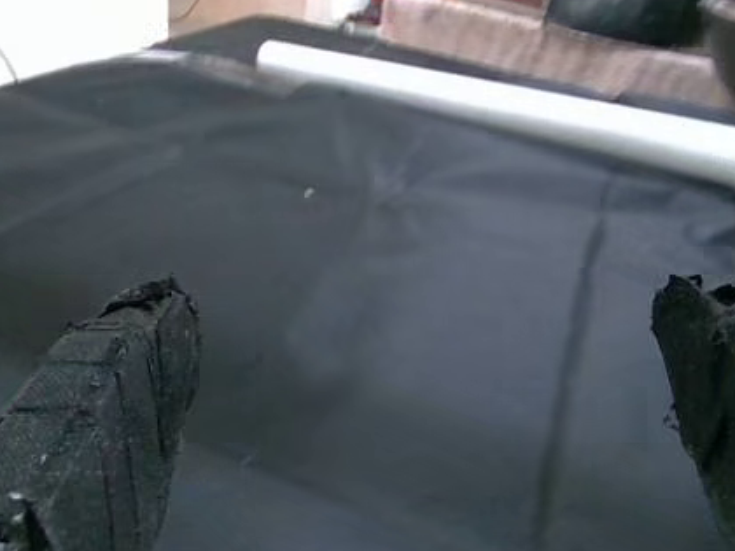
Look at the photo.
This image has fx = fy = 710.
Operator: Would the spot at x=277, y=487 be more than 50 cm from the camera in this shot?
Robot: nope
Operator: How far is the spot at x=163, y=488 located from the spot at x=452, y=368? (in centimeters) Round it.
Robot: 19
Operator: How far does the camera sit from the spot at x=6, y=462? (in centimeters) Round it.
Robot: 6
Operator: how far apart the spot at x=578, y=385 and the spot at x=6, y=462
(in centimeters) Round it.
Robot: 23
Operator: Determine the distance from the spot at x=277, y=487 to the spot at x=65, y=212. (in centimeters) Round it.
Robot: 18
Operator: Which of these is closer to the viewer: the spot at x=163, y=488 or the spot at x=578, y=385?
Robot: spot at x=163, y=488
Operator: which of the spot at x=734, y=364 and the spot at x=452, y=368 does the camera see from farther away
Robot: spot at x=452, y=368
